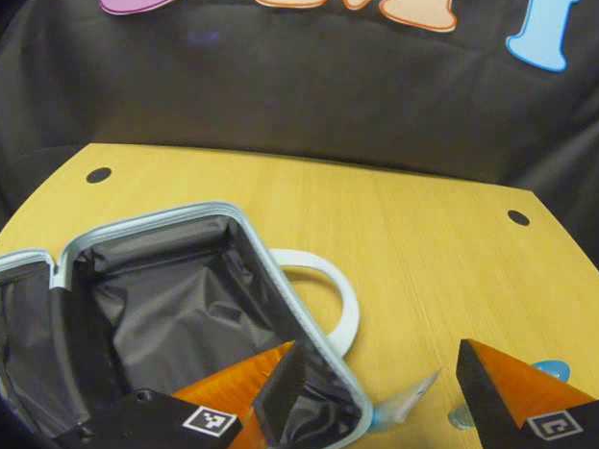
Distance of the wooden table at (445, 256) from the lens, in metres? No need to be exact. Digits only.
0.42
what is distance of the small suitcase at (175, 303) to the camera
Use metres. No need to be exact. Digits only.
0.31
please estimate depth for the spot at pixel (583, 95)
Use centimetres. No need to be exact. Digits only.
42
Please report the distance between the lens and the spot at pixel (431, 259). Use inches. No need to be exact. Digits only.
16
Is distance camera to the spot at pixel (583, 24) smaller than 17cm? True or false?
false
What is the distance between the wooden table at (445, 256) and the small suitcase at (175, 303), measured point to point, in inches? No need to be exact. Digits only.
15
